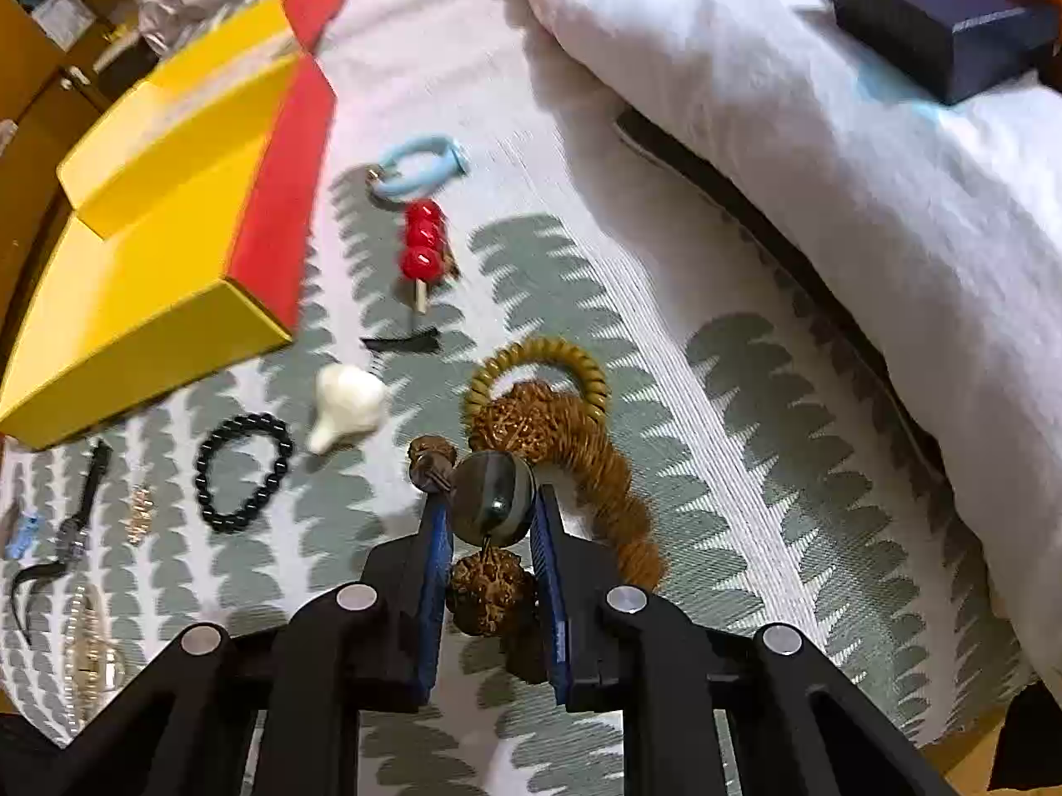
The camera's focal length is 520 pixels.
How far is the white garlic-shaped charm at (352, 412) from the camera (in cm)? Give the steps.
Physical span ≈ 3.1 cm
Endpoints: (315, 407), (386, 418)
Apparent span = √((386 − 315)² + (418 − 407)²) = 72 px
Distance = focal length × physical span ÷ apparent span = 520 × 3.1 ÷ 72 = 22.4 cm
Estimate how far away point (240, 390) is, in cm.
25.8
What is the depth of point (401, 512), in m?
0.211
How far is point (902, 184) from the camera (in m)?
0.111
